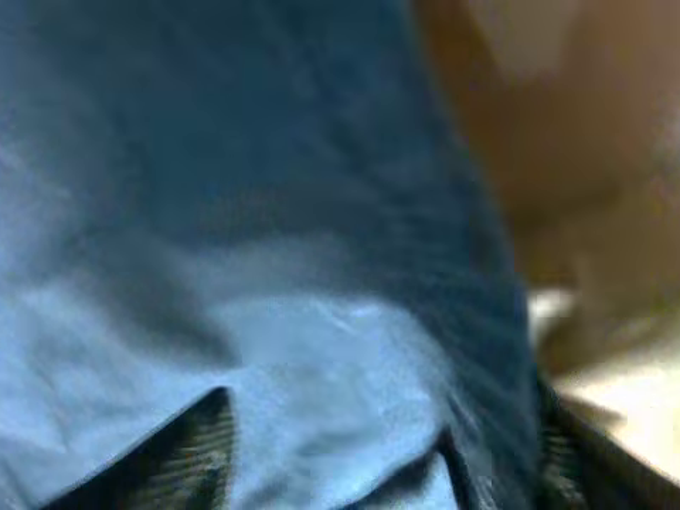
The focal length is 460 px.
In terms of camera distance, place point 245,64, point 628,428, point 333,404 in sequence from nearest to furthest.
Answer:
point 245,64 → point 628,428 → point 333,404

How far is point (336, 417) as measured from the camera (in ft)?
0.373

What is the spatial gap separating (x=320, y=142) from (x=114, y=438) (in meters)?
0.129

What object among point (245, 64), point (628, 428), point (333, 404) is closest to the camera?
point (245, 64)

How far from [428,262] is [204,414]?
4.7 cm

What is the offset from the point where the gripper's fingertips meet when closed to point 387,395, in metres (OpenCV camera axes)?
(0.004, -0.003, 0.008)

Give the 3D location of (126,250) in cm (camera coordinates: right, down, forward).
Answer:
(-4.3, -0.1, 9.5)

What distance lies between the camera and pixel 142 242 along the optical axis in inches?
3.64

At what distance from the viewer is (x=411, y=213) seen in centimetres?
7.0

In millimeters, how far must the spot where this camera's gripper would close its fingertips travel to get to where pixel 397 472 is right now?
34

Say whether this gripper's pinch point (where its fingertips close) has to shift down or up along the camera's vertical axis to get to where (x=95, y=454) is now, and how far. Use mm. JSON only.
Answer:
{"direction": "down", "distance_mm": 32}

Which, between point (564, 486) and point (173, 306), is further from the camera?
point (173, 306)

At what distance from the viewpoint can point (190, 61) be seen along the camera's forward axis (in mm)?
65

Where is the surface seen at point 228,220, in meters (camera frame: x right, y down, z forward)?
(-0.019, -0.006, 0.082)

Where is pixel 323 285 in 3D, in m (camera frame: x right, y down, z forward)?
(-0.003, 0.006, 0.086)

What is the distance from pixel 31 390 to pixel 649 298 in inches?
6.36

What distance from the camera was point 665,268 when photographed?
0.213ft

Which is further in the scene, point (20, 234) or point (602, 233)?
point (20, 234)

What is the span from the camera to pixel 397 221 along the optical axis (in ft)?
0.236

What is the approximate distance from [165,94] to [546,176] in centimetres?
5.6

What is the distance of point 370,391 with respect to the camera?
103 millimetres

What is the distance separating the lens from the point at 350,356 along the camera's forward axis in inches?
3.83

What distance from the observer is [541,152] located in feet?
0.194

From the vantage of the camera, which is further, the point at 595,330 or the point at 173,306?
the point at 173,306

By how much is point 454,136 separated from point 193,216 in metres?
0.048

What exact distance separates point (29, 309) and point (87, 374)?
0.024 m

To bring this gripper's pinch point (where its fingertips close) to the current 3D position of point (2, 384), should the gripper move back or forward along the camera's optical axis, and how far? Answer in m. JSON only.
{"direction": "forward", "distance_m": 0.049}
